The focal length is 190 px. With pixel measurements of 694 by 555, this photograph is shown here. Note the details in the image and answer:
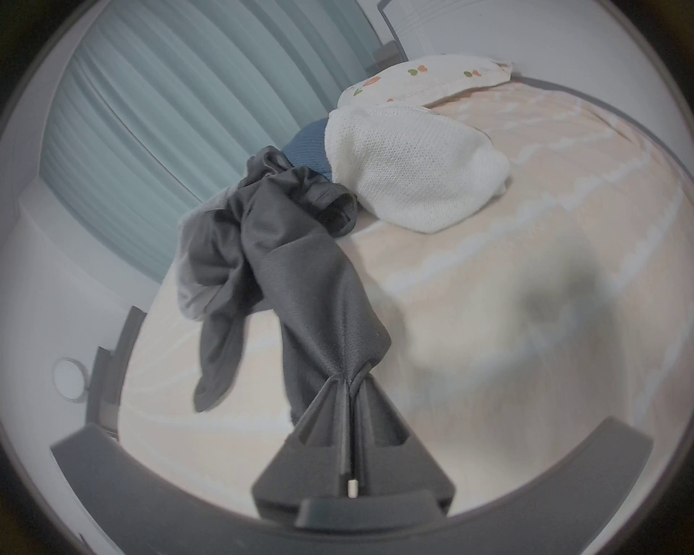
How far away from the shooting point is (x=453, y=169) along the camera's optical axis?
115 mm

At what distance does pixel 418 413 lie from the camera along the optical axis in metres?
0.08

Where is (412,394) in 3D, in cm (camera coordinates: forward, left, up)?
(9.0, -3.7, -6.5)

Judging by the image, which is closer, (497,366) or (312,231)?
(497,366)

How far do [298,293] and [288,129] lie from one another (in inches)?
53.68

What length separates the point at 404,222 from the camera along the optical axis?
0.506 ft

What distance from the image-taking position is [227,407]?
151mm

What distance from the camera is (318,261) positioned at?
131 mm

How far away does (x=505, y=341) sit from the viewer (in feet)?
0.26

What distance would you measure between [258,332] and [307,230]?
12.0 cm

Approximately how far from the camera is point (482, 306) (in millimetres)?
95

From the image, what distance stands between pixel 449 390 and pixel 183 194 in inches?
75.57

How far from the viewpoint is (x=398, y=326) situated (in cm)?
11.7

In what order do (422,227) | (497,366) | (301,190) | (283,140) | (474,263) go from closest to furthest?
(497,366)
(474,263)
(422,227)
(301,190)
(283,140)

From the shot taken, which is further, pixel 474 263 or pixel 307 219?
pixel 307 219

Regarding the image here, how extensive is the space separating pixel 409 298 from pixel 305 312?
0.07 metres

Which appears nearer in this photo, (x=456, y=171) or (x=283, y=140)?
(x=456, y=171)

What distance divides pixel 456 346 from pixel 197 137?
5.505ft

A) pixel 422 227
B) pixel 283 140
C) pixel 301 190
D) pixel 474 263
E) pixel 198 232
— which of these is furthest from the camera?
pixel 283 140

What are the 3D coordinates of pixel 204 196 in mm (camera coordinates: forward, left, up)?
(1225, 1163, 662)

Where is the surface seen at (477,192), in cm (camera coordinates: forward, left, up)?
(11.7, -10.1, 6.5)

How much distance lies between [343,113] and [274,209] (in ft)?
0.32

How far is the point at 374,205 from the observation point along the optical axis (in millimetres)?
168
